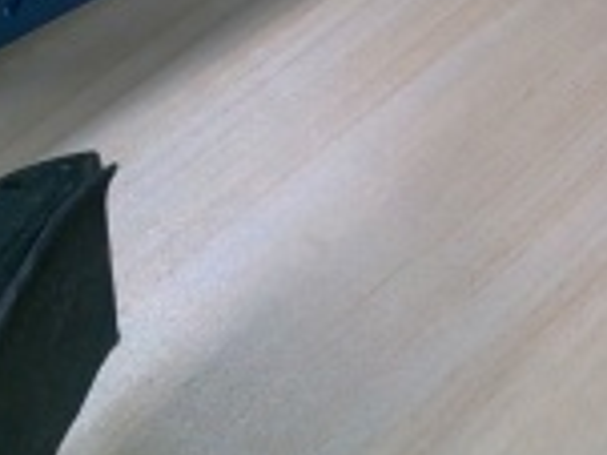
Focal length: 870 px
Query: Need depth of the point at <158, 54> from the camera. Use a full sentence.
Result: The range from the camera to the point at <158, 54> is 160 millimetres.
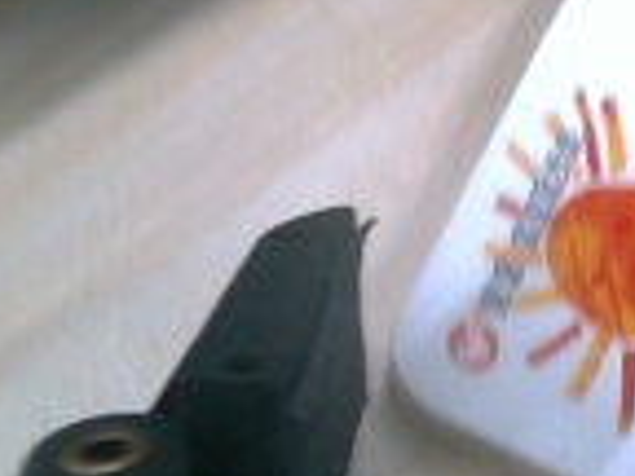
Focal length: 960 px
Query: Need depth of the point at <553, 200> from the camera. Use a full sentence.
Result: The range from the camera to the point at <553, 200> is 131 millimetres.
